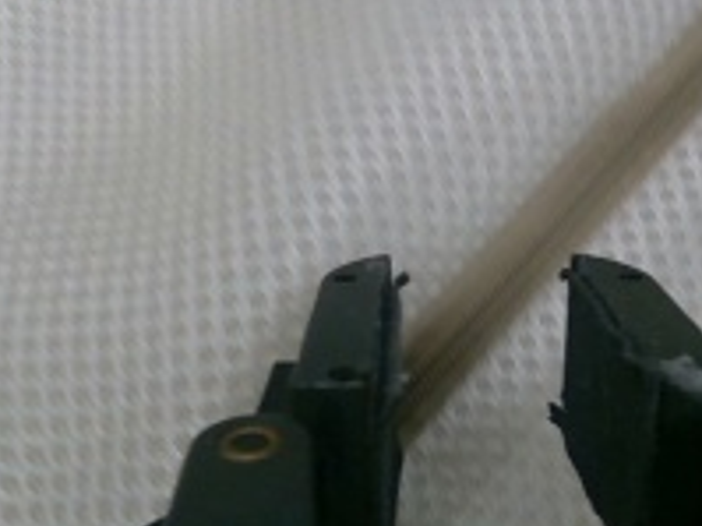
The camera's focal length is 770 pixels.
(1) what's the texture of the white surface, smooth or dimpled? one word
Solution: dimpled
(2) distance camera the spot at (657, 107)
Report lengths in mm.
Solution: 133 mm
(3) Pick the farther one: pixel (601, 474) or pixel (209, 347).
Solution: pixel (209, 347)
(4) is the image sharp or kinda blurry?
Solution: blurry, low detail
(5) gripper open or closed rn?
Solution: open, jaws apart
